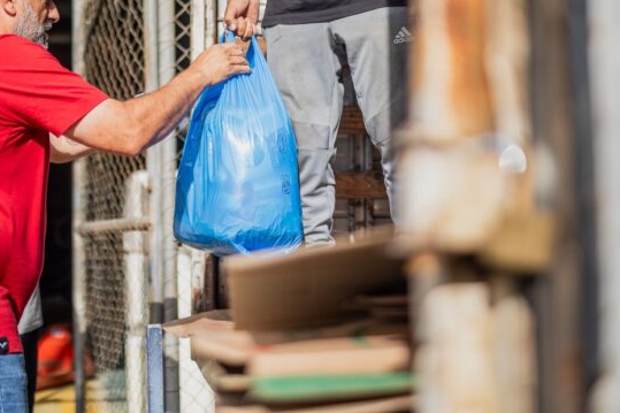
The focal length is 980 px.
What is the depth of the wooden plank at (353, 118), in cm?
393.0
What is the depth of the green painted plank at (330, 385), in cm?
161.4
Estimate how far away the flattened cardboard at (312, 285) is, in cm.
175.9
